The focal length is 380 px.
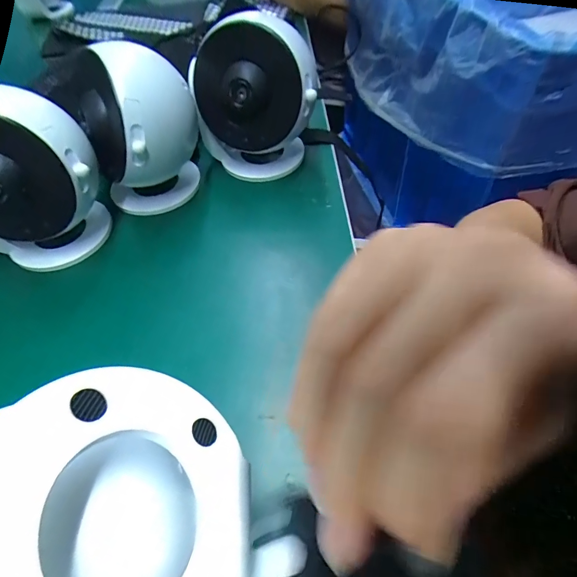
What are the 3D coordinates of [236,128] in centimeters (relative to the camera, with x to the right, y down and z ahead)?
(-4.6, -14.1, 33.2)

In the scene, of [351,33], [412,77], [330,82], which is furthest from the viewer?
[330,82]

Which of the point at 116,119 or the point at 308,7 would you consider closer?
the point at 116,119

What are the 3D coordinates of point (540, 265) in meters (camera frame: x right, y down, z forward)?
(0.056, -0.005, 0.084)

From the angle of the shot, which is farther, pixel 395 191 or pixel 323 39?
pixel 323 39

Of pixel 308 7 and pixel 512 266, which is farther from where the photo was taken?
pixel 308 7

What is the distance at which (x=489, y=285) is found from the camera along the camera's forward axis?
0.281 ft

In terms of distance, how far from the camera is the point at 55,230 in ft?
0.953

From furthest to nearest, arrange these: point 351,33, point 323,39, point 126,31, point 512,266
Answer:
point 323,39, point 126,31, point 351,33, point 512,266

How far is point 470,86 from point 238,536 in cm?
33.7

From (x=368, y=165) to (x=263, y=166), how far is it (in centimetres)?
22.3

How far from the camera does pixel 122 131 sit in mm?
277

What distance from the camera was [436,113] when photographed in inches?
13.18

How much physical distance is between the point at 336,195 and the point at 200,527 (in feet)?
0.948

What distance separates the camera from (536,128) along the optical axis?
0.282m

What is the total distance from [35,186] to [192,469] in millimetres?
248

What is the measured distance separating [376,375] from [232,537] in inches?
3.14

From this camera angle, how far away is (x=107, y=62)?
0.267 meters

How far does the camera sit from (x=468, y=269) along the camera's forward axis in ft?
0.293

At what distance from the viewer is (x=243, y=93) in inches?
12.07

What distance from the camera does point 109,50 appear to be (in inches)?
10.76

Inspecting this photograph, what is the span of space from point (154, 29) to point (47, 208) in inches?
15.42

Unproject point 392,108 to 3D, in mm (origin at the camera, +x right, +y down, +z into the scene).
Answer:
(115, -199, 417)
